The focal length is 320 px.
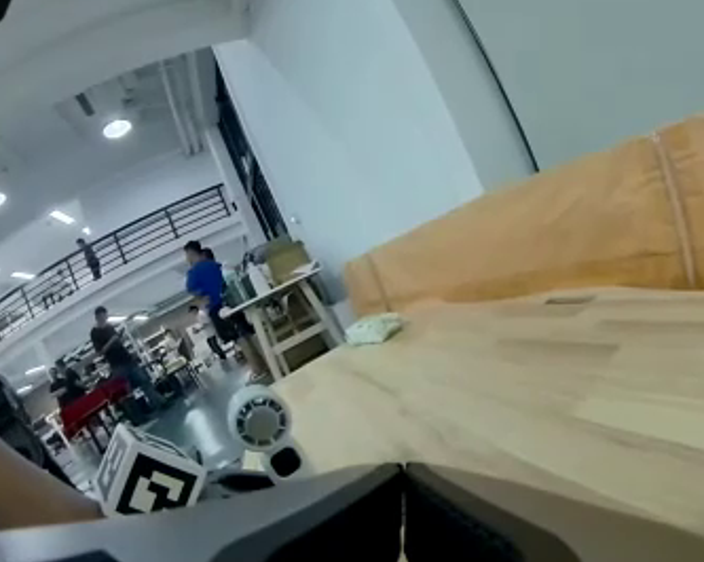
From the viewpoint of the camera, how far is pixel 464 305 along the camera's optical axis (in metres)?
0.895

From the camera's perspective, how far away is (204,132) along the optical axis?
5.361 metres

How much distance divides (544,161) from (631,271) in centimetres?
46.3

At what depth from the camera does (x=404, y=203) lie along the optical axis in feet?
3.756

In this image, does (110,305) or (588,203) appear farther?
(110,305)

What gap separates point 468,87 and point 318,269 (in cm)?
134.5

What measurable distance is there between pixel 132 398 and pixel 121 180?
355.5cm

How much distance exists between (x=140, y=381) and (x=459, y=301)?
4827 mm

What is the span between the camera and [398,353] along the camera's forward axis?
0.747 metres

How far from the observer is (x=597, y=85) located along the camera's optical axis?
0.562 meters

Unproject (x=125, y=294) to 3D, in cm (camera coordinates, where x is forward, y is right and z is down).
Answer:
(487.5, -374.3, 15.8)

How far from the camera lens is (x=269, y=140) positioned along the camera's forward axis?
2.378m

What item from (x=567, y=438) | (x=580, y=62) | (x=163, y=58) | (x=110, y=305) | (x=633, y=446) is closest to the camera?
(x=633, y=446)

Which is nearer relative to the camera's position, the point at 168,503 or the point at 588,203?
the point at 168,503

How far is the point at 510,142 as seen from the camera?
0.824 m

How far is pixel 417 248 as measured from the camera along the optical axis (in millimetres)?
1096

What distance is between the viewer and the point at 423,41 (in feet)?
2.509

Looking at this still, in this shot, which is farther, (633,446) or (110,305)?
(110,305)

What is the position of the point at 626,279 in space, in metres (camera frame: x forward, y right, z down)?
(0.468, 0.512, -0.013)

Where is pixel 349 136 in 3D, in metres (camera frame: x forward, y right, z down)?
(1.297, -0.020, -0.604)

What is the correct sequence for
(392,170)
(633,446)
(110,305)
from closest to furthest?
1. (633,446)
2. (392,170)
3. (110,305)

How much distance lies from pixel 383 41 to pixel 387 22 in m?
0.062

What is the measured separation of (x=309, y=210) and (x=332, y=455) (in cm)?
189.4
